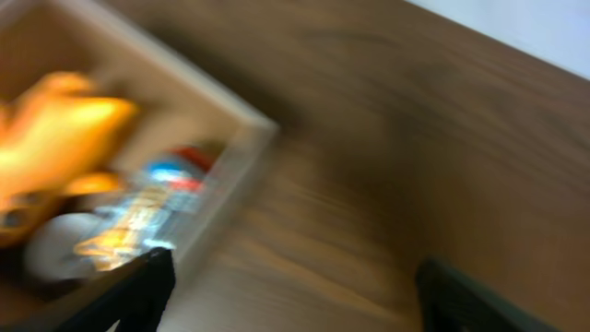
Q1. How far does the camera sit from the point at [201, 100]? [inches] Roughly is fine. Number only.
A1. 9

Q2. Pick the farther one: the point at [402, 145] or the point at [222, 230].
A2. point at [402, 145]

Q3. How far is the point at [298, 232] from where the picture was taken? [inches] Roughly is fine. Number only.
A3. 11

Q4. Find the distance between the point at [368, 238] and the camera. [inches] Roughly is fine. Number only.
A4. 11

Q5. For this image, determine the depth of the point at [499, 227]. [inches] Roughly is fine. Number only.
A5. 12

